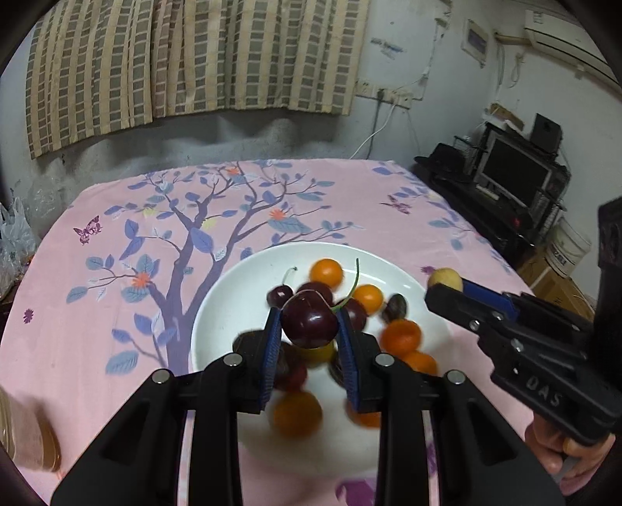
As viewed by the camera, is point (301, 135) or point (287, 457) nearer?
point (287, 457)

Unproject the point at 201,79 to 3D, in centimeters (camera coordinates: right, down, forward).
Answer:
(-35.7, -59.4, 58.3)

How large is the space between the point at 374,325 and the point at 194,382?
0.702 ft

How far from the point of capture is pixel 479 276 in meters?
0.328

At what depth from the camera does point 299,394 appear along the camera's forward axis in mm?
153

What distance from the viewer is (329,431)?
158 millimetres

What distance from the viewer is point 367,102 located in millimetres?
930

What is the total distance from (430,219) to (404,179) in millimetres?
189

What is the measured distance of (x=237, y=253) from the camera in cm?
30.9

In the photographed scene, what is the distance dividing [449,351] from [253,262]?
233 mm

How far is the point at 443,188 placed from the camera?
1052 millimetres

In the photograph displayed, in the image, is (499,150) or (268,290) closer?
(268,290)

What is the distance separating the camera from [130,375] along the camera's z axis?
6.38 inches

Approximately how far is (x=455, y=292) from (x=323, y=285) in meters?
0.138

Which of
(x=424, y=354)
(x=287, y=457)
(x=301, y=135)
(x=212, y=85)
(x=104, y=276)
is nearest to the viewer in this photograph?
(x=287, y=457)

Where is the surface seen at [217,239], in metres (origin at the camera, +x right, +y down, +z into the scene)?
(-0.127, -0.023, 0.321)

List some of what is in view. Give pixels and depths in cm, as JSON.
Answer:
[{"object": "white plate", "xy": [233, 288], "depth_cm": 23.9}, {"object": "dark cherry", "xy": [310, 325], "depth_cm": 10.5}]

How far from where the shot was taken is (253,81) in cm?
66.4
